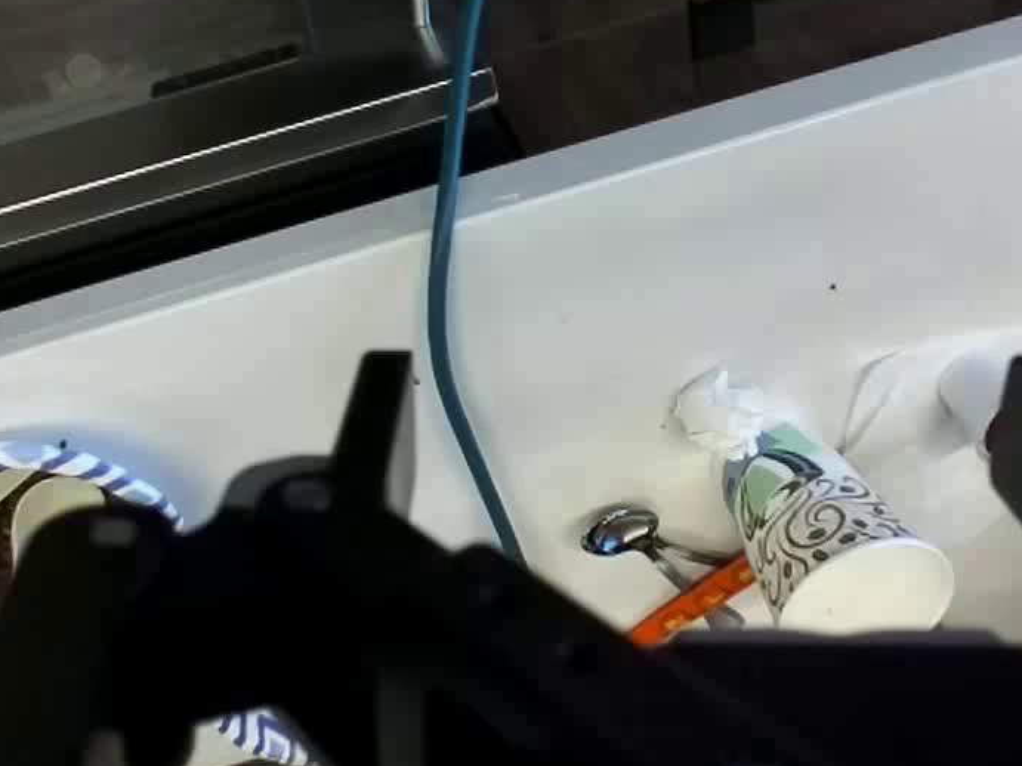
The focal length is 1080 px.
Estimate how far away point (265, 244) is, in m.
0.49
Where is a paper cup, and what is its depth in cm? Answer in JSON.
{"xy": [849, 574], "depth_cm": 48.3}
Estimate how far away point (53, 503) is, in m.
0.48
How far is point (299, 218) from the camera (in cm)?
50.4
